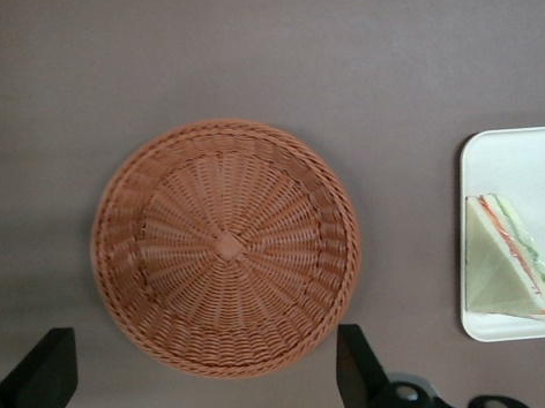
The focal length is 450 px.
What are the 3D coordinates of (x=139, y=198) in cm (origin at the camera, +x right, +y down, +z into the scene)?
(-15.3, -0.6, 50.9)

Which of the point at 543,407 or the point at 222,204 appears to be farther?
the point at 543,407

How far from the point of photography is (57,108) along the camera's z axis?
0.510 m

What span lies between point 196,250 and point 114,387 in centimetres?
21.5

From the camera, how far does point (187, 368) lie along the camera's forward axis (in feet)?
1.679

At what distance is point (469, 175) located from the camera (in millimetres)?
544

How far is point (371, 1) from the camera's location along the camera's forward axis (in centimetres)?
50.4

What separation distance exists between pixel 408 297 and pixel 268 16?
38.3cm

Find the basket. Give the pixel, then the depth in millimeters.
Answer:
(225, 247), 536 millimeters

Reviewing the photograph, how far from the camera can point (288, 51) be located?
0.510m

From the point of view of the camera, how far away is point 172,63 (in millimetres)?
506

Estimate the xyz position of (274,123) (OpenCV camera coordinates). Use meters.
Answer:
(0.002, -0.095, 0.524)

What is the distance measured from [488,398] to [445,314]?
0.514 m

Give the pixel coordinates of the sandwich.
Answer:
(515,271)

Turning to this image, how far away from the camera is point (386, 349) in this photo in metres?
0.584

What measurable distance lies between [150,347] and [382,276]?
0.289 m

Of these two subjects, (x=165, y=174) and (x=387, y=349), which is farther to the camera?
(x=387, y=349)

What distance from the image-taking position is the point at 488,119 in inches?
21.05

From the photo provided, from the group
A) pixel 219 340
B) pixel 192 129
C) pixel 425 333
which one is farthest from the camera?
pixel 425 333
